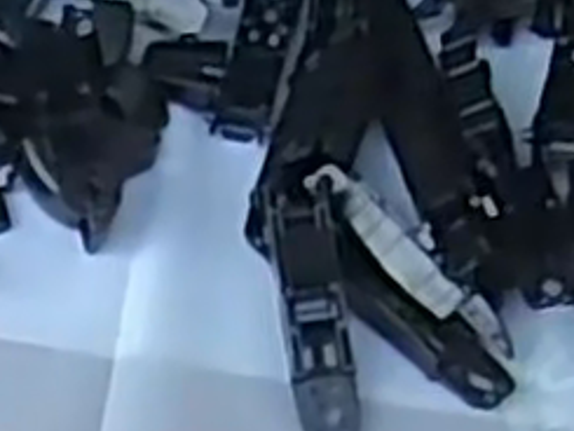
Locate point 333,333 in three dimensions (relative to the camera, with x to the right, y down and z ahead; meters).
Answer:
(0.011, 0.028, 0.392)

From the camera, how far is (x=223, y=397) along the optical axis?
0.388m

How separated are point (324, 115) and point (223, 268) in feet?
0.157

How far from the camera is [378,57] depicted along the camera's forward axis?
44.5 cm

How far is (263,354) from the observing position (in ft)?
1.293

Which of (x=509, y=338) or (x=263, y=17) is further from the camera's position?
(x=263, y=17)

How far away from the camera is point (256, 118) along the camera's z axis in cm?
44.0

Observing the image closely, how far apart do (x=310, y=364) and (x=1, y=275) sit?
0.081 metres

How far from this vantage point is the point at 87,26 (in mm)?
440

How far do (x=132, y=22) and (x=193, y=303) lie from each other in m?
0.090

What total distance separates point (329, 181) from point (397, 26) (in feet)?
0.218

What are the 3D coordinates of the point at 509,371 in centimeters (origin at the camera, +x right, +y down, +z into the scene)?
(5.3, 3.8, 40.2)

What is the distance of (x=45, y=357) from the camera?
391 mm

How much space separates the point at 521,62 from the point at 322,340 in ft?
0.394

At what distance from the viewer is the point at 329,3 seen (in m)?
0.457

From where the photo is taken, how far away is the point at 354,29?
44.0cm

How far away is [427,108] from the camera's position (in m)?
0.426

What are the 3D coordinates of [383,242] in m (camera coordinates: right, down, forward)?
(0.023, 0.007, 0.408)

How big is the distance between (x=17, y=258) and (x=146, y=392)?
5.0 cm
